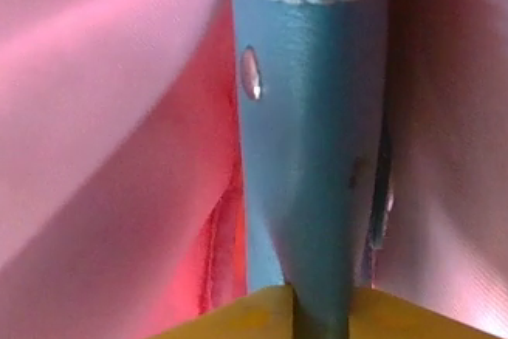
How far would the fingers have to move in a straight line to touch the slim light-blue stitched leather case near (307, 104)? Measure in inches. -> about 1.6 inches
